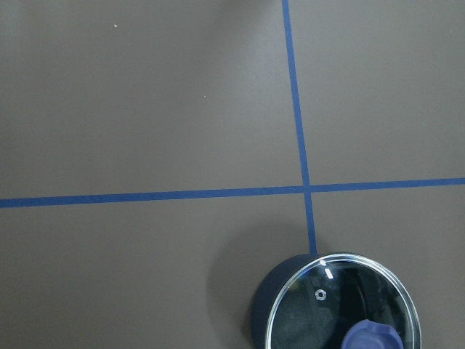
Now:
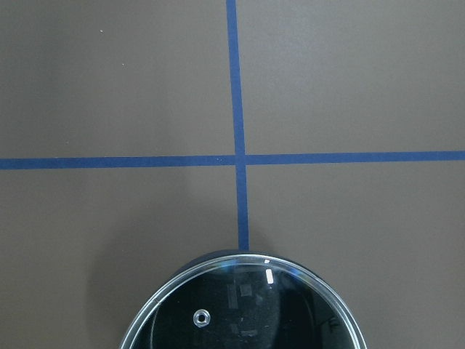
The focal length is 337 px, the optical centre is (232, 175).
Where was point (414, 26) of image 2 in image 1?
[396, 84]
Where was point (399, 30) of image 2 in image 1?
[384, 87]
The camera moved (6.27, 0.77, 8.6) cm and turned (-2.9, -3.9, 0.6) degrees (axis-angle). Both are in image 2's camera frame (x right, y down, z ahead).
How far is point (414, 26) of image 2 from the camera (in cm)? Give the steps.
In image 1: (396, 84)
Lens distortion: small
With the camera's turn undone = (396, 84) rotated by (2.9, 3.9, -0.6) degrees = (427, 60)
Parallax in y = 60 - 26 = 34 px
Pixels from centre = 60 - 175 = -115 px
Depth = (focal length × move down - pixels from centre × move ahead) / parallax = (337 × 0.77 - (-115) × 8.6) / 34 = (259.49 - (-989)) / 34 = 1248.49 / 34 = 36.7 cm
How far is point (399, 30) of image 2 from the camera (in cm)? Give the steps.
In image 1: (384, 87)
Lens distortion: small
With the camera's turn undone = (384, 87) rotated by (2.9, 3.9, -0.6) degrees = (414, 63)
Parallax in y = 63 - 30 = 33 px
Pixels from centre = 63 - 175 = -112 px
Depth = (focal length × move down - pixels from centre × move ahead) / parallax = (337 × 0.77 - (-112) × 8.6) / 33 = (259.49 - (-963.2)) / 33 = 1222.69 / 33 = 37.1 cm
